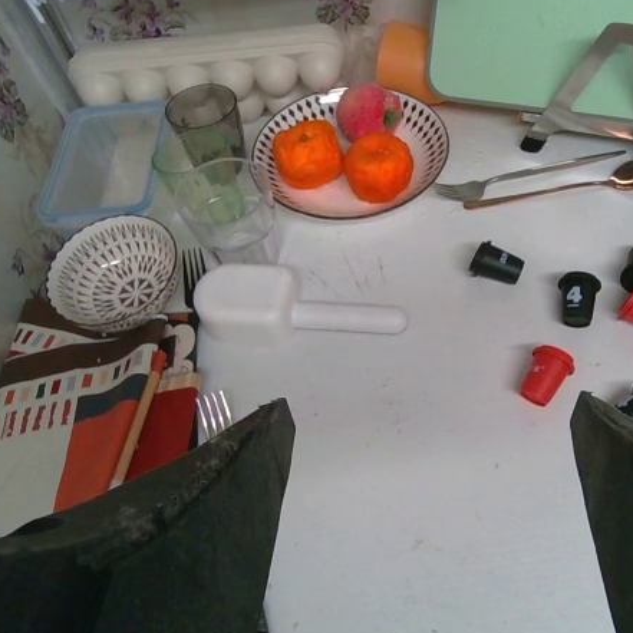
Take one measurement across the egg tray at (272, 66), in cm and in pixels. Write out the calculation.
Real size ~ 28.5 cm
Edge pixels: (77, 90), (342, 67)
Size in pixels = sqrt((342 - 77)**2 + (90 - 67)**2) = 266 px
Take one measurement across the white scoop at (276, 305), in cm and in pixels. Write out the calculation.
Real size ~ 15.1 cm
Edge pixels: (194, 305), (369, 305)
Size in pixels = 369 - 194 = 175 px
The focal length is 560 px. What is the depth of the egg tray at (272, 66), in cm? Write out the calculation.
Depth = focal length * real size / size in pixels = 560 * 28.5 / 266 = 60.0 cm
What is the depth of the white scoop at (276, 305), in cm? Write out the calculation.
Depth = focal length * real size / size in pixels = 560 * 15.1 / 175 = 48.3 cm
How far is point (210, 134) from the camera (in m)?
0.561
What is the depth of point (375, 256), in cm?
54.8
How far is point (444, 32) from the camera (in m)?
0.578
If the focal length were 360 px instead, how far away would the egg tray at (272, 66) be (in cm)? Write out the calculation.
Depth = focal length * real size / size in pixels = 360 * 28.5 / 266 = 38.6 cm
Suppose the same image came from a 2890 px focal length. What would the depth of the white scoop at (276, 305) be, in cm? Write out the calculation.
Depth = focal length * real size / size in pixels = 2890 * 15.1 / 175 = 249.4 cm
